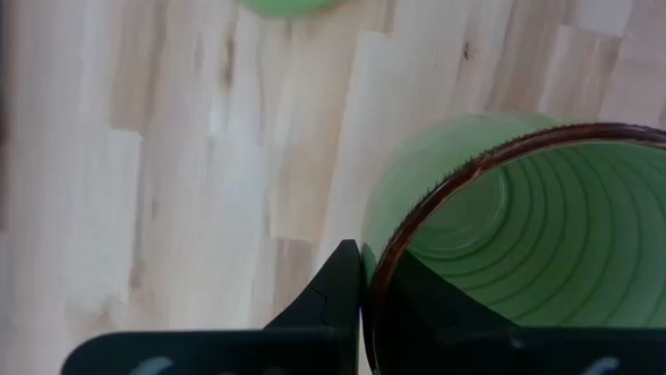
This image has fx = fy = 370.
Query: The point at (95, 121) to the point at (74, 189), how far? Report lengths in cm. A rough figure will do. Write numbers in words.
Result: Five centimetres
Query: How far from the camera would you say the point at (163, 241) is? Report lengths in cm. A rough figure will do. Write numbers in words.
Result: Twenty-six centimetres
Query: The point at (95, 121) or the point at (608, 215): which one is farther away from the camera?
Result: The point at (95, 121)
Query: How much distance separates the camera from the point at (74, 189)? Report lengths in cm. A rough figure will do. Write numbers in words.
Result: Twenty-five centimetres
Query: Tell me the distance between the camera and the point at (267, 338). Report lengths in cm. A rough figure will do. Write numbers in words.
Result: Three centimetres
Query: Quick one: depth of the point at (270, 30)? Report lengths in cm. A rough figure will do. Write numbers in words.
Result: Twenty-four centimetres
Query: Tell me how far into the scene the point at (380, 61) sits, measured from the camera. Report lengths in cm. A rough figure will do. Write numbers in words.
Result: Twenty-four centimetres
